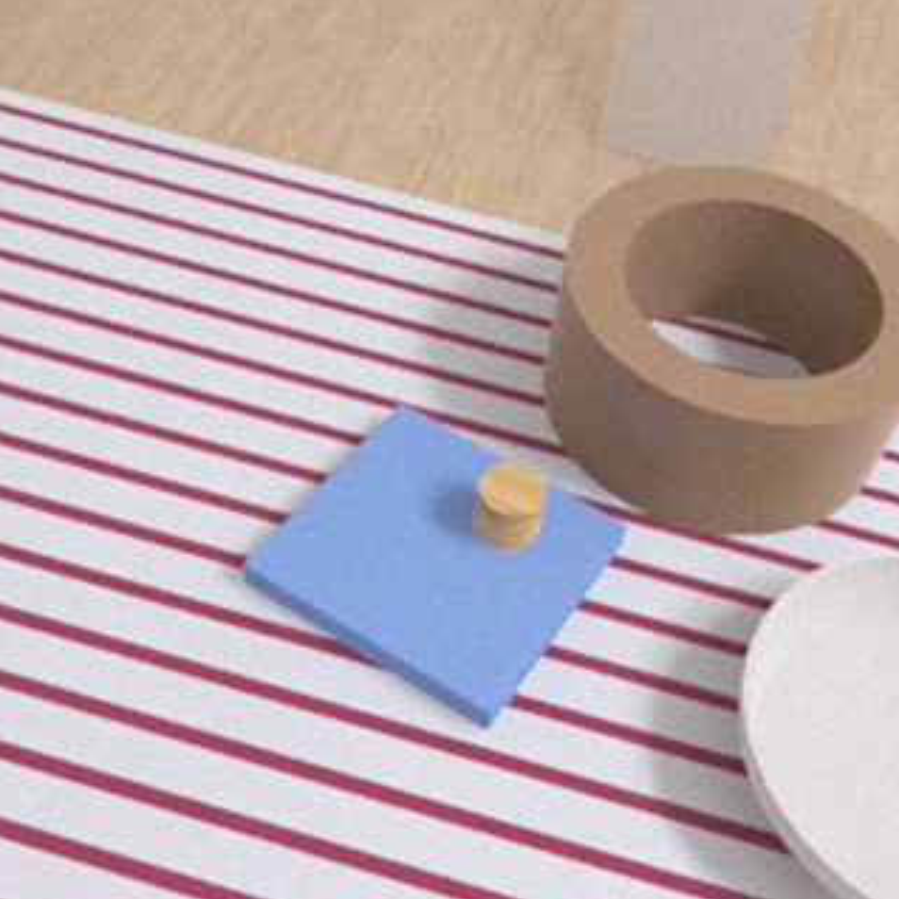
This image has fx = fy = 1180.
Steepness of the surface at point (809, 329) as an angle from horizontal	90°
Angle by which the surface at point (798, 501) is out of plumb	0°
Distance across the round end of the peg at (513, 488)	1.8 cm
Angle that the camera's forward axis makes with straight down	41°
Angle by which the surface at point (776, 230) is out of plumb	0°
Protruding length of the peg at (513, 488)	1.6 cm
